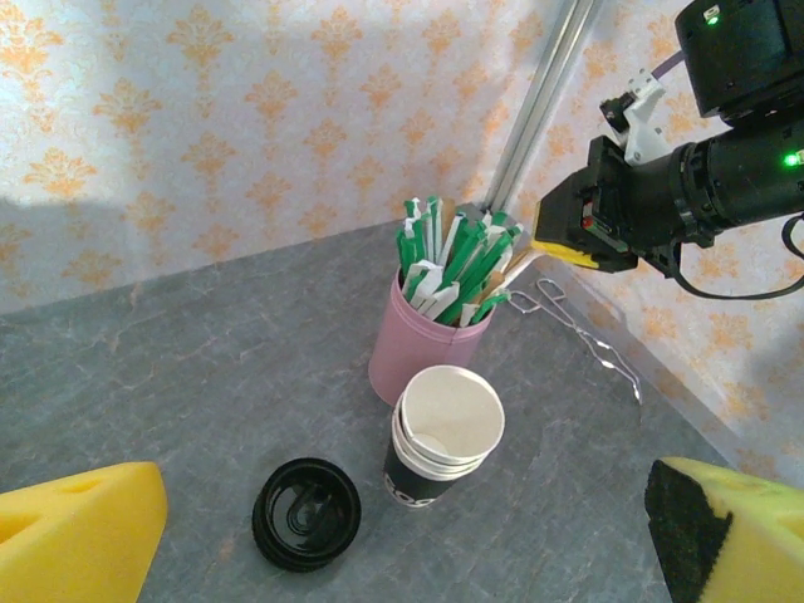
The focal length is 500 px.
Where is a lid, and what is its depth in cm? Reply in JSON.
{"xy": [305, 518], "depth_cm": 43.4}
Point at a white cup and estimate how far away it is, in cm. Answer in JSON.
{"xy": [450, 408], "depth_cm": 45.2}
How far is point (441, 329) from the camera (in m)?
0.453
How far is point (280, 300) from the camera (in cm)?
63.4
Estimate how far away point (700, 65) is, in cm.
27.3
